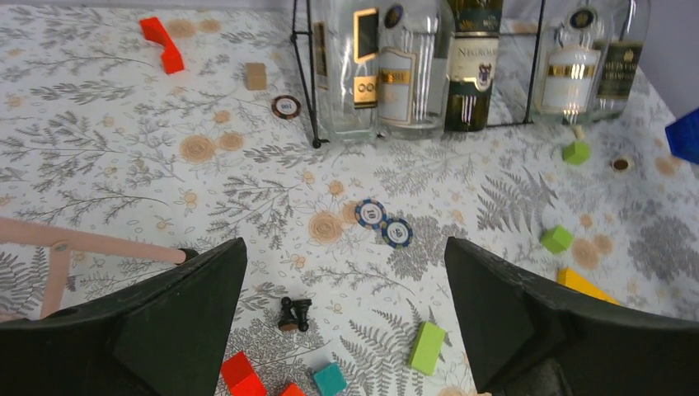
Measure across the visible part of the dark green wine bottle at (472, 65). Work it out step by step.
True size ≈ 5.8 cm
Edge pixels: (450, 65), (495, 66)
Size in pixels = √((495 - 450)² + (66 - 65)²) = 45 px
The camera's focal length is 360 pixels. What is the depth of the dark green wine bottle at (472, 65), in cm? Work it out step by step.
Depth = focal length · true size / size in pixels = 360 · 5.8 / 45 = 46.4 cm
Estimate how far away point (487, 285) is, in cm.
10.7
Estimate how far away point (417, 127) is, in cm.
43.4
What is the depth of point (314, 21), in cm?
39.4
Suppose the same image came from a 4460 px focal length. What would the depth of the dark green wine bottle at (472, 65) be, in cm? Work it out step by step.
Depth = focal length · true size / size in pixels = 4460 · 5.8 / 45 = 574.8 cm
